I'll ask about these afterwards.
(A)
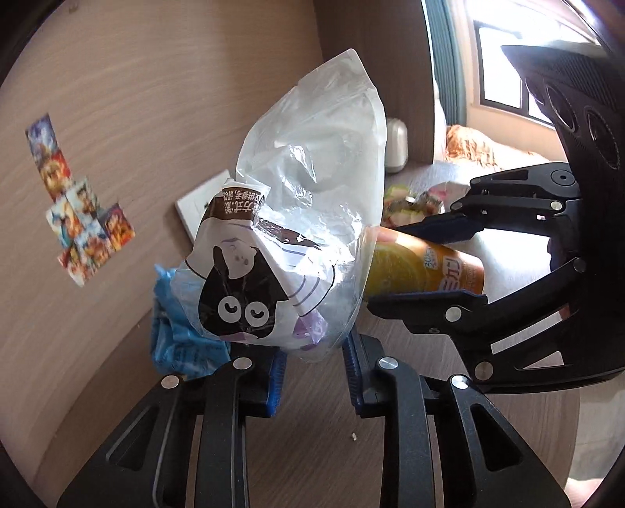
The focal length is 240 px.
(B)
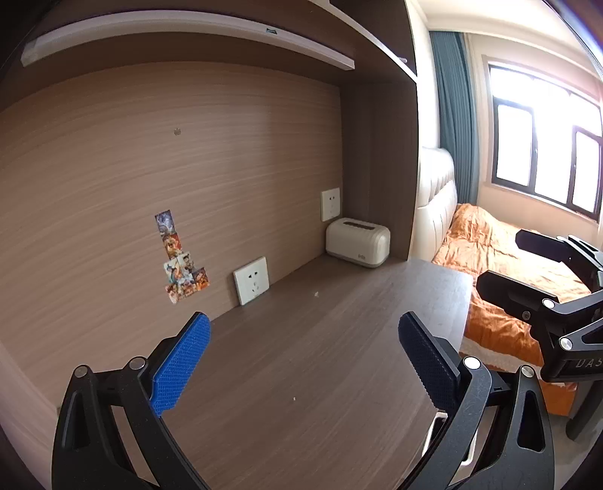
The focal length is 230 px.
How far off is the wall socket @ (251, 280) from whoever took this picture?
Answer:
48.7 cm
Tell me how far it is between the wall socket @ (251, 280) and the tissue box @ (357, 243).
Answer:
28.6 cm
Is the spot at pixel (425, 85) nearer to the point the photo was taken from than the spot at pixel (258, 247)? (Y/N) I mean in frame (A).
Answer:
N
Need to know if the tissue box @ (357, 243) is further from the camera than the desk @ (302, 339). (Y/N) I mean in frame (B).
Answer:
Y
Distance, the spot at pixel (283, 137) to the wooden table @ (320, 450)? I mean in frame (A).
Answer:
17.3 cm
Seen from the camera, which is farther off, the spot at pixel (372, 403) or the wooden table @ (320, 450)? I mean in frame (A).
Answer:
the wooden table @ (320, 450)
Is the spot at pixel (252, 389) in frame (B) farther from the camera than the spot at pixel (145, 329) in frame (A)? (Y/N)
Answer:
Y
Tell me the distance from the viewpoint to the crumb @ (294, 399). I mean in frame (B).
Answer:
28.5 cm
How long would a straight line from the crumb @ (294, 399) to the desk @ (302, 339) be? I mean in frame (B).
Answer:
12.3 cm
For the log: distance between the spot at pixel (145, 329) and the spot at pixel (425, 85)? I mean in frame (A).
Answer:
58.0 cm
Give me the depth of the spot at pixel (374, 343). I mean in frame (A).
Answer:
9.3 cm
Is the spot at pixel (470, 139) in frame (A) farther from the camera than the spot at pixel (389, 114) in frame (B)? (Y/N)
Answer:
Y
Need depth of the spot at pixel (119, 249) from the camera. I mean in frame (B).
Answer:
26.9 cm
